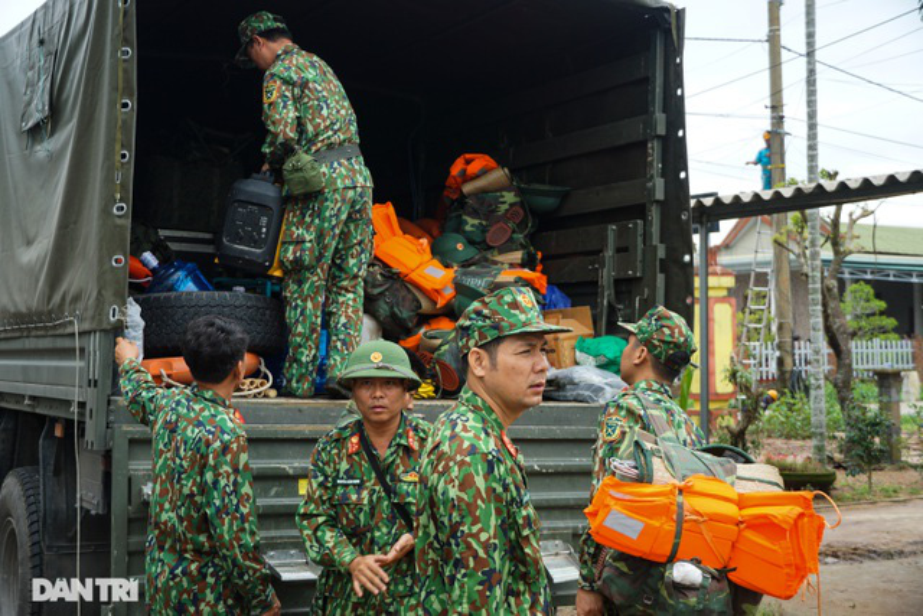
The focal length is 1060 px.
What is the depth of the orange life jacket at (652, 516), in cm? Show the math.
Opposite edges: (584, 509), (738, 526)
True size ≈ 38.2 cm
Apparent size = √((738 − 584)² + (526 − 509)²) = 155 px
Depth = focal length × true size ÷ apparent size = 1060 × 38.2 ÷ 155 = 261.2 cm
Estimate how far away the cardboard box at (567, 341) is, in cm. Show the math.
Opposite edges: (568, 307), (568, 367)
True size ≈ 30.3 cm
Apparent size = 367 − 307 = 60 px
Depth = focal length × true size ÷ apparent size = 1060 × 30.3 ÷ 60 = 535.3 cm
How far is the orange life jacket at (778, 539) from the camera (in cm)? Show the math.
Opposite edges: (739, 521), (841, 521)
True size ≈ 25.3 cm
Apparent size = 841 − 739 = 102 px
Depth = focal length × true size ÷ apparent size = 1060 × 25.3 ÷ 102 = 262.9 cm
